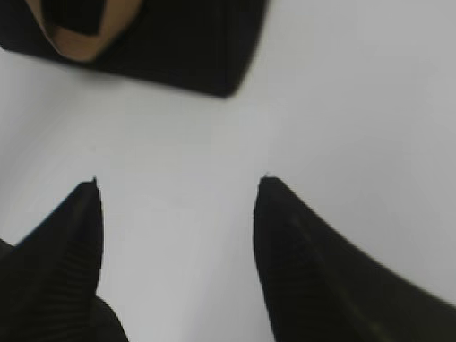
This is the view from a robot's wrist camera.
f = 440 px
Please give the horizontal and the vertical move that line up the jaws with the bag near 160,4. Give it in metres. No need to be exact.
left by 0.01 meters / up by 0.02 meters
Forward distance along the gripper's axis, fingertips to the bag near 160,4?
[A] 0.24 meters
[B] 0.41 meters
[A] 0.24 meters
